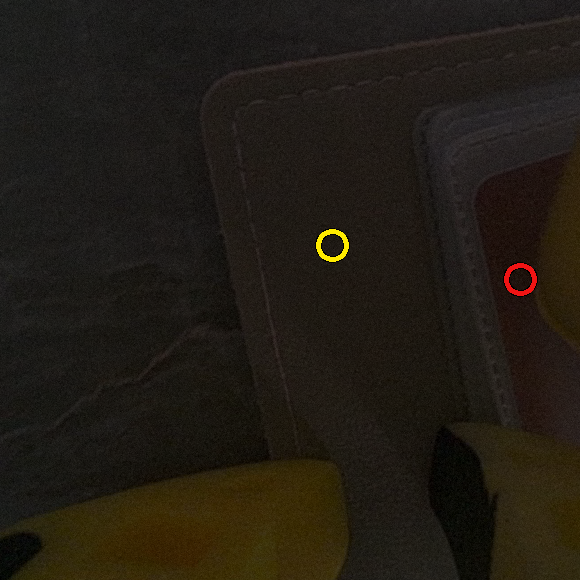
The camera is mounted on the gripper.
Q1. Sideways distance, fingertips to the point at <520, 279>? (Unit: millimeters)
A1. Right 18 mm

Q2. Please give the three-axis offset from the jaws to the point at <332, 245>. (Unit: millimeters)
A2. Left 6 mm; up 29 mm; forward 4 mm

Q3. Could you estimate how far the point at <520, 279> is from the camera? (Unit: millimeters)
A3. Approximately 91 mm

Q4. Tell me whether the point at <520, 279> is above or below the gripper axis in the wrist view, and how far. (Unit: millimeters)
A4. Up 22 mm

